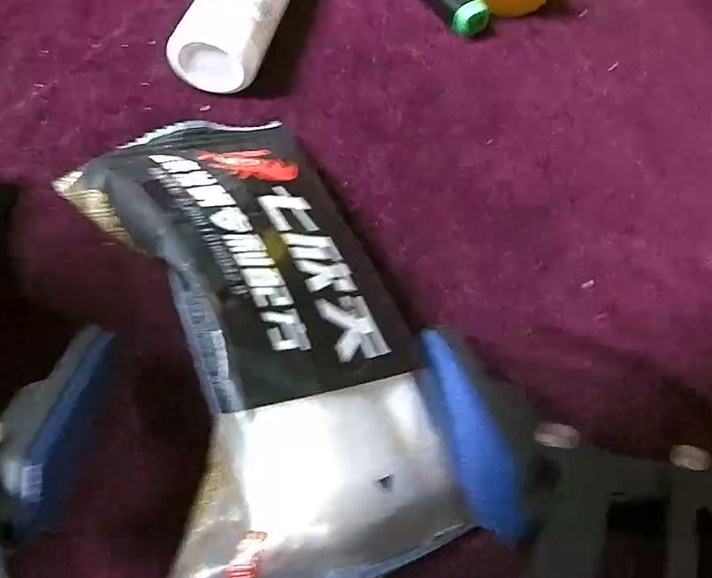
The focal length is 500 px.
Distance (the surface at (219, 205), the surface at (85, 105)):
0.10 meters.
farther from camera (the surface at (241, 99) vs the surface at (2, 441)):
The surface at (241, 99).
proximity winner the surface at (159, 119) vs the surface at (129, 507):
The surface at (129, 507).
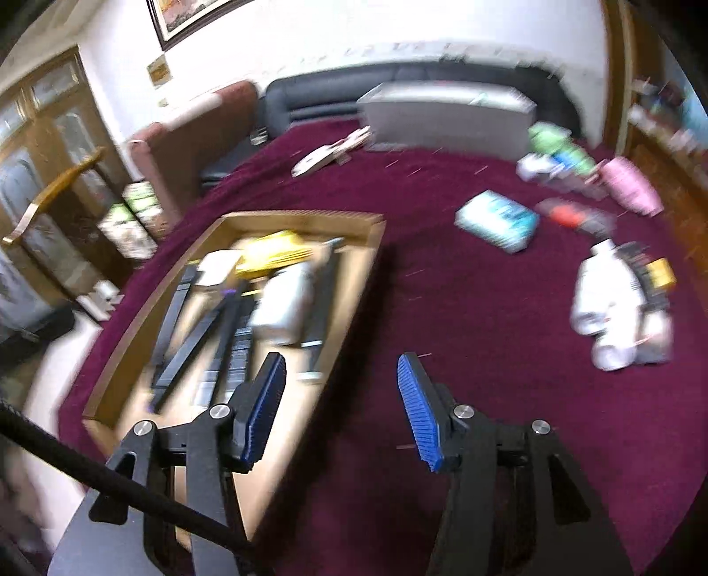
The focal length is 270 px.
Distance (the surface at (416, 377), the surface at (566, 382)):
0.16 meters.
farther from camera (the surface at (416, 377) vs the surface at (566, 382)):
The surface at (566, 382).
proximity winner the surface at (562, 336) vs the surface at (421, 407):
The surface at (421, 407).
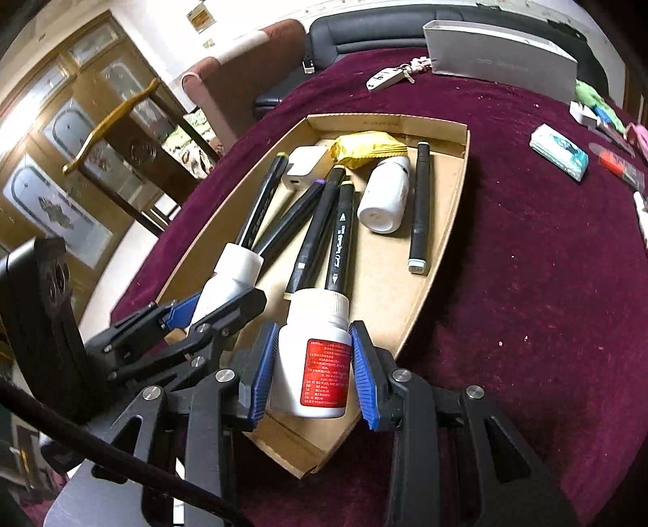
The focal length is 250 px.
Distance (the surface at (161, 164), the surface at (120, 224)):
2.30 meters.
farther from camera (the surface at (368, 459) vs the surface at (259, 214)):
The surface at (259, 214).
proximity winner the surface at (161, 164) vs the surface at (228, 97):
The surface at (161, 164).
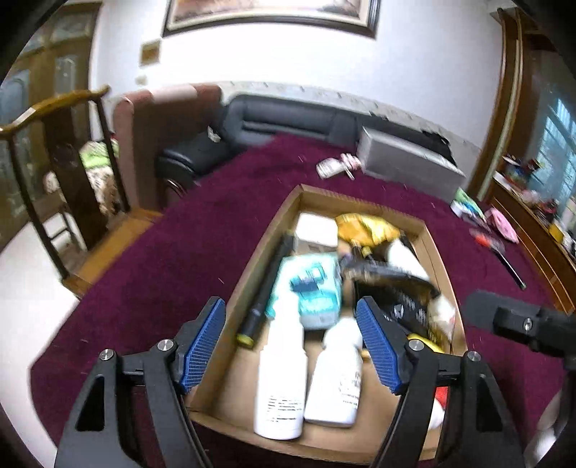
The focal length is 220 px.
Distance (the surface at (132, 179), the surface at (421, 200)):
1.32 meters.
farther from camera (the surface at (132, 179) vs the surface at (333, 130)):
The surface at (333, 130).
proximity winner the surface at (368, 391) vs the surface at (421, 200):
The surface at (368, 391).
